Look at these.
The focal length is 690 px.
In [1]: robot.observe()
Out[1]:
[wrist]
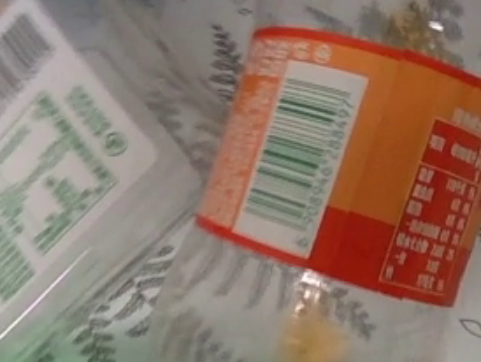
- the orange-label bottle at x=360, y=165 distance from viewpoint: 12.1 centimetres
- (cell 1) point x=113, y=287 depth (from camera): 19.6 centimetres
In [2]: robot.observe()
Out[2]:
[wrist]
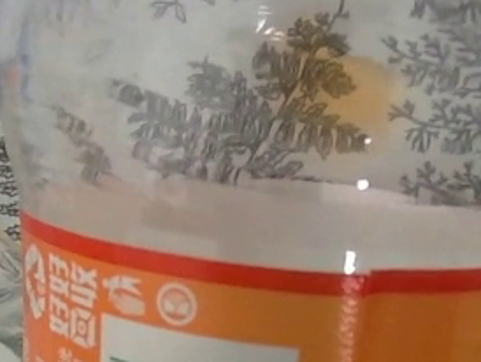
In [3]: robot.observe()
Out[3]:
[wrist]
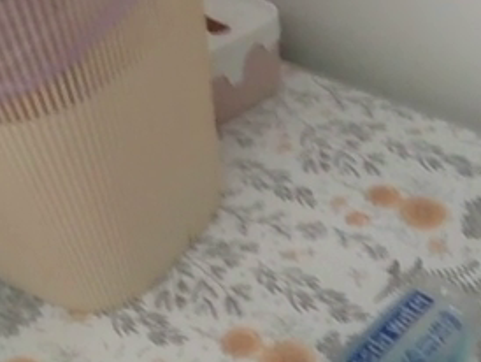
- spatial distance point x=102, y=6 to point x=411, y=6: 40.7 centimetres
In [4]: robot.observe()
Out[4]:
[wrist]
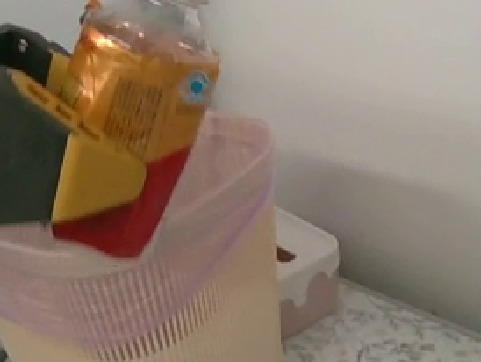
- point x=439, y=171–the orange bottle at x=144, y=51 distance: 57.3 centimetres
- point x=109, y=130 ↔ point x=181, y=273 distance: 22.8 centimetres
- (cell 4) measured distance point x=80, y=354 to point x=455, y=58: 47.0 centimetres
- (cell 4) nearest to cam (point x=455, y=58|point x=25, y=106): Point x=25, y=106
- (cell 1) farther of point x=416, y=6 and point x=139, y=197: Point x=416, y=6
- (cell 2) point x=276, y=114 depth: 10.7 centimetres
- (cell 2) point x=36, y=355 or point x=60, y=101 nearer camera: Point x=36, y=355
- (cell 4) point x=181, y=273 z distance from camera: 48.6 centimetres
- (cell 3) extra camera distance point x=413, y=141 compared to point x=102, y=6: 26.9 centimetres
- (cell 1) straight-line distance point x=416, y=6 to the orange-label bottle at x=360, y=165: 7.5 centimetres
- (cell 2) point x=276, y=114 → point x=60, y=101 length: 3.7 centimetres
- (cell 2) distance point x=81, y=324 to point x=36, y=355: 1.0 centimetres
